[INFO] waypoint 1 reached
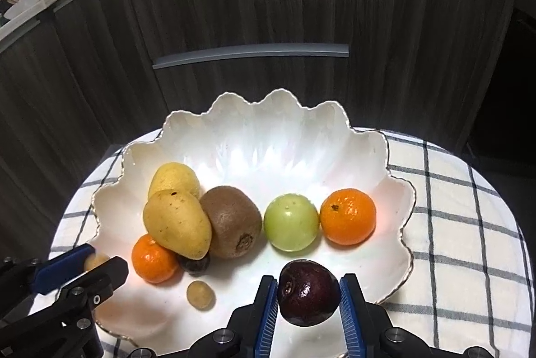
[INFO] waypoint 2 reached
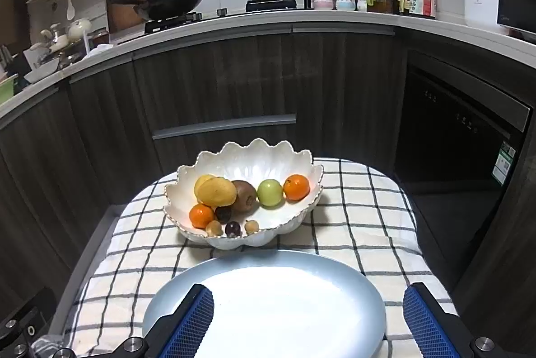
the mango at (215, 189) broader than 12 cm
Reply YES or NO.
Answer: NO
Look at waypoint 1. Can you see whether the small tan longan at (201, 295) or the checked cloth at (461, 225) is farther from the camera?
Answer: Seen from the camera, of the small tan longan at (201, 295) and the checked cloth at (461, 225) the further one is the checked cloth.
